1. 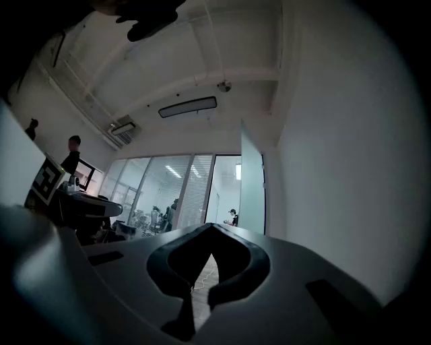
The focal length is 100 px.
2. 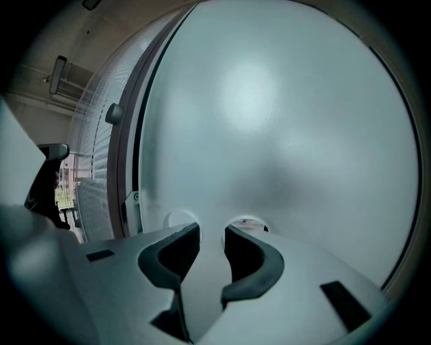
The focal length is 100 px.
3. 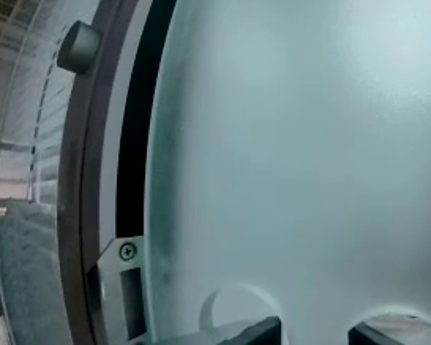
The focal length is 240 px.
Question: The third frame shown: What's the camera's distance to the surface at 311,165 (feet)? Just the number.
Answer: 0.4

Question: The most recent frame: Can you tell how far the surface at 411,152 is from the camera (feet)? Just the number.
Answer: 0.3

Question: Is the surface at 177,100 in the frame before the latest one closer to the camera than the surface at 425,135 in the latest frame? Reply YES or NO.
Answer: NO

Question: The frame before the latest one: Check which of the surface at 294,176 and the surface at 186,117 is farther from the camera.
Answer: surface at 186,117

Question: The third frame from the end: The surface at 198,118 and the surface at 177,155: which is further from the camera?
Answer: surface at 198,118

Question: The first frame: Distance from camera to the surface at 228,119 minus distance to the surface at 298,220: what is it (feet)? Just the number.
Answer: 4.9

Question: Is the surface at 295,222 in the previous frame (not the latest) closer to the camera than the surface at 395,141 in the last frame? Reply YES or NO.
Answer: NO

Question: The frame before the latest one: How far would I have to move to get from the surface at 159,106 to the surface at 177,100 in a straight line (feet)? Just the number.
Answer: 0.1

